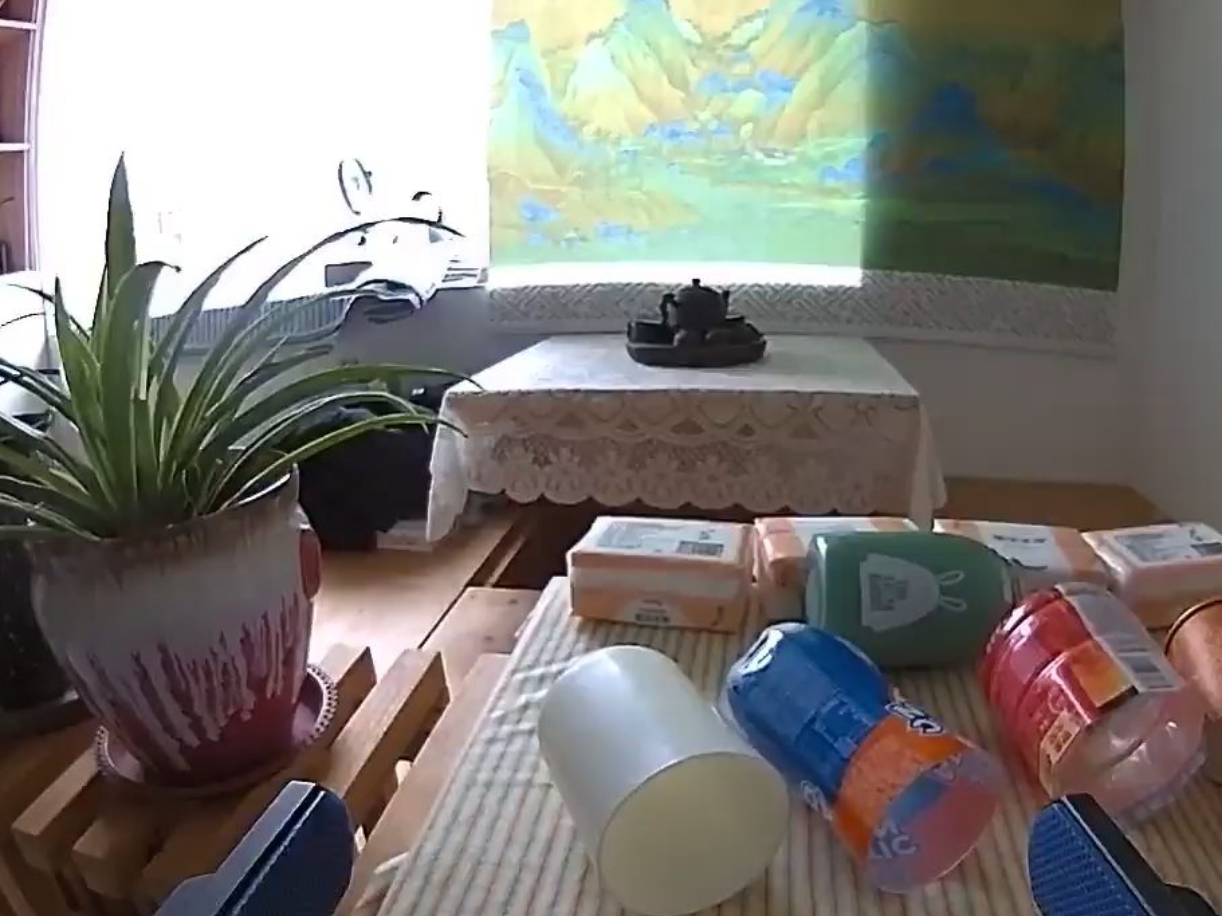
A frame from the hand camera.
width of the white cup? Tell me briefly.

Just about 65 millimeters.

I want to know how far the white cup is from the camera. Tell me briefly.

267 millimeters from the camera.

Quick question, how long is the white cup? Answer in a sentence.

My estimate is 106 millimeters.

